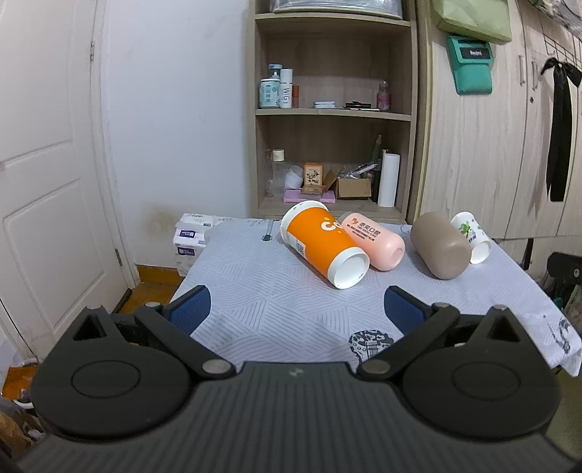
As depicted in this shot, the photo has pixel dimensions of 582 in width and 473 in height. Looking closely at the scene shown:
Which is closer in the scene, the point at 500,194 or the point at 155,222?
the point at 500,194

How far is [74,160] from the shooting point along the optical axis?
90.3cm

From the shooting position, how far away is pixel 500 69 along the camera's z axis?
54.5 cm

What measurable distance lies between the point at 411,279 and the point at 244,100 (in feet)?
3.20

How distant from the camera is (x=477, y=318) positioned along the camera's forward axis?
0.08 m

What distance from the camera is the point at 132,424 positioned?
0.04 meters

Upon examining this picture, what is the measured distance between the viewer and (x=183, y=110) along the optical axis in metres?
1.07

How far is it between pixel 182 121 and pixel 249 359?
3.720 ft

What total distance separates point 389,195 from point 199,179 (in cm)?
83.4

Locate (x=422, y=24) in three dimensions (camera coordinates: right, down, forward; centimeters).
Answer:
(37.2, -58.1, 56.2)

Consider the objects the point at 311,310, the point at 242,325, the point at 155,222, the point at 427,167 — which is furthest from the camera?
the point at 155,222

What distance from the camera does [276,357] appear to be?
0.836ft

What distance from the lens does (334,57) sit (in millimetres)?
889

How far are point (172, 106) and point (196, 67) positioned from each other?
0.21m

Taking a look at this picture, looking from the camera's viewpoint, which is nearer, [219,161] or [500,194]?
[500,194]

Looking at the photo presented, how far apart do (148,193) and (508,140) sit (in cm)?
155.4

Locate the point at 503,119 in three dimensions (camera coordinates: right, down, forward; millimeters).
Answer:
(655, -329, 610)

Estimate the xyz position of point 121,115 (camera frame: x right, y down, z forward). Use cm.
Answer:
(-85.6, -54.8, 107.2)

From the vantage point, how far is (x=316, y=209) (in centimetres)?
42.1

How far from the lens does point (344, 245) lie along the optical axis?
0.35 m

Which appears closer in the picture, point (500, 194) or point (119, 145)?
point (500, 194)

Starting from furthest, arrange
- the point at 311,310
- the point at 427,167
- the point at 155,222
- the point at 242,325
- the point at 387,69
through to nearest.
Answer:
the point at 155,222 > the point at 387,69 > the point at 427,167 > the point at 311,310 > the point at 242,325

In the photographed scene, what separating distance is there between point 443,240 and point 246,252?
31.3cm
